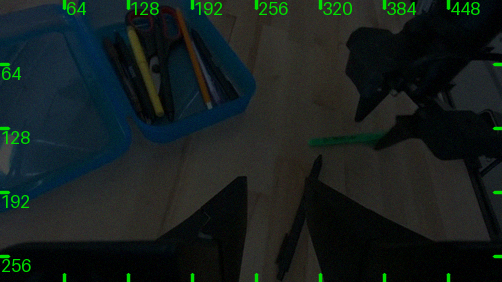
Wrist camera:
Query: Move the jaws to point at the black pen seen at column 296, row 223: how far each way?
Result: 34 mm right and 111 mm down to line up with the black pen seen at column 296, row 223.
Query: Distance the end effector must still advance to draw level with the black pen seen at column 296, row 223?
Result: 120 mm ahead.
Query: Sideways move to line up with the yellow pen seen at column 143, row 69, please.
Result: Estimate: 141 mm left.
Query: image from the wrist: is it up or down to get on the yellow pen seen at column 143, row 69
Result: Shift up, then it points at the yellow pen seen at column 143, row 69.
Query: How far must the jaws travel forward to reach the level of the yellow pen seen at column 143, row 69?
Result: 215 mm along the approach axis.
